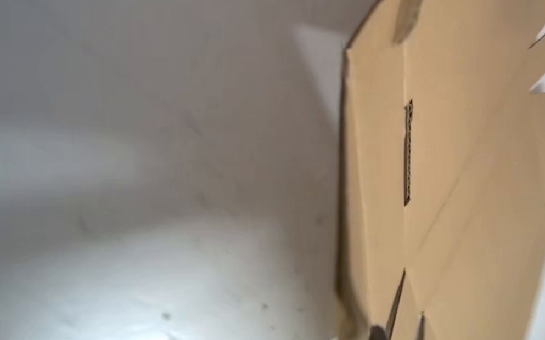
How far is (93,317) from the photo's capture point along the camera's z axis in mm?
125

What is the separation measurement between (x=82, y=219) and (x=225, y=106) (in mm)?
53

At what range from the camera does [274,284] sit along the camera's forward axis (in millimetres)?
163

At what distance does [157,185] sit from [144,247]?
18mm

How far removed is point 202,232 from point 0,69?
0.229 ft

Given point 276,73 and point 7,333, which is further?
point 276,73

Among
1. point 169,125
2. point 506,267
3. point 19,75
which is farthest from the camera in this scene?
point 506,267

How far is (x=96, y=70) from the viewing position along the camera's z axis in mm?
116

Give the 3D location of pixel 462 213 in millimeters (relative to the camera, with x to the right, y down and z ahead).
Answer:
(131, 29, 236)

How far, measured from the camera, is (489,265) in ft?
0.918

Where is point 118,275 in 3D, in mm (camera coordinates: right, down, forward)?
(-43, 28, 128)

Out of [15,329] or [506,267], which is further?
[506,267]

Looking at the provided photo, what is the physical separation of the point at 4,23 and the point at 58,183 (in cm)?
3.9

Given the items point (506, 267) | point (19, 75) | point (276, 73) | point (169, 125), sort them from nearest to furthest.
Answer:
point (19, 75) < point (169, 125) < point (276, 73) < point (506, 267)

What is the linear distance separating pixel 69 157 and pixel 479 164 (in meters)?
0.241

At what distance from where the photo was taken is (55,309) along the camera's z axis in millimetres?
120

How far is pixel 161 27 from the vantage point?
0.124m

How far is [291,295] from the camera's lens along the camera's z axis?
16.9cm

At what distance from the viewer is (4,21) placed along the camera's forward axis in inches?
4.09

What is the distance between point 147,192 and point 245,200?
0.035 meters

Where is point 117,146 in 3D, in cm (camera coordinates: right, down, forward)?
(-4.3, -0.7, 12.3)

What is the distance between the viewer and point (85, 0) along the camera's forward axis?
11.2cm
